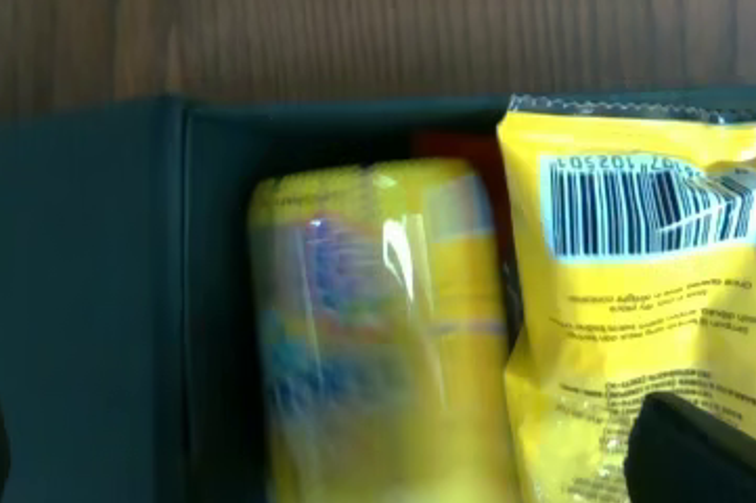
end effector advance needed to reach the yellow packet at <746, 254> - 39mm
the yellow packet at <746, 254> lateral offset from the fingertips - 84mm to the right
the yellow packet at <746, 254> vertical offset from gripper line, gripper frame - 4mm up
